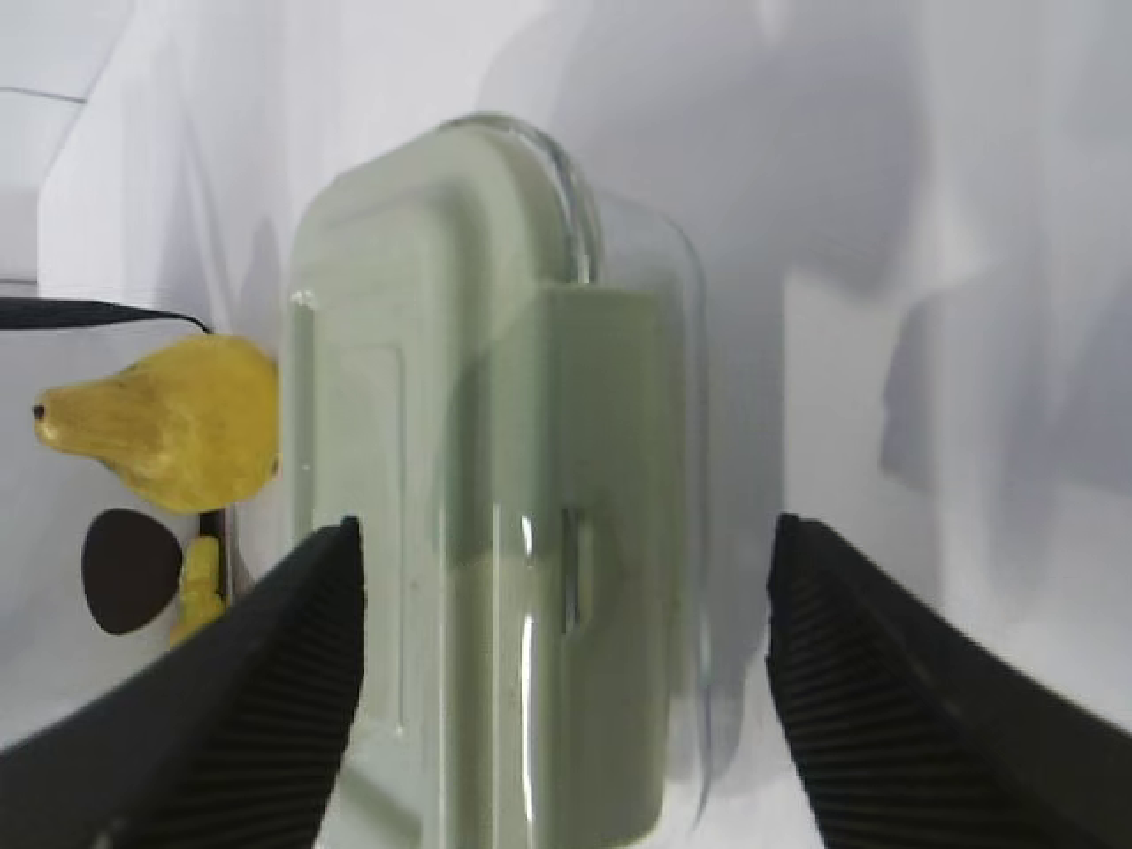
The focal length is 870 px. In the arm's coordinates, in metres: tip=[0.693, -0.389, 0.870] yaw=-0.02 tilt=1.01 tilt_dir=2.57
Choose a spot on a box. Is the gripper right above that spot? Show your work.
Box: pixel (515, 533)
Spot straight below the gripper: (821, 538)
Offset right in the image ~ -0.012 m
Offset up in the image ~ 0.005 m
Image right, in the arm's axes = (cos(yaw), sin(yaw)) = (cos(-0.02), sin(-0.02)) = (1.000, -0.020)
Image up, in the arm's axes = (-sin(yaw), cos(yaw)) = (0.020, 1.000)
Move = offset right * image right + offset up * image up = -0.012 * (1.000, -0.020) + 0.005 * (0.020, 1.000) = (-0.012, 0.005) m
New position = tip + move = (0.693, -0.389) + (-0.012, 0.005) = (0.681, -0.384) m
Distance to move = sqrt((-0.012)**2 + 0.005**2) = 0.013 m
Lined up (within 0.02 m)? 0.013 < 0.02, so yes
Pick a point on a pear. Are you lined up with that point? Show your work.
Pear: pixel (168, 427)
Spot straight below the gripper: (821, 538)
Offset right in the image ~ -0.242 m
Offset up in the image ~ 0.020 m
Image right, in the arm's axes = (cos(yaw), sin(yaw)) = (cos(-0.02), sin(-0.02)) = (1.000, -0.020)
Image up, in the arm's axes = (-sin(yaw), cos(yaw)) = (0.020, 1.000)
Move = offset right * image right + offset up * image up = -0.242 * (1.000, -0.020) + 0.020 * (0.020, 1.000) = (-0.242, 0.025) m
New position = tip + move = (0.693, -0.389) + (-0.242, 0.025) = (0.451, -0.364) m
Distance to move = sqrt((-0.242)**2 + 0.025**2) = 0.243 m
Lined up (within 0.02 m)? 0.243 >= 0.02, so no
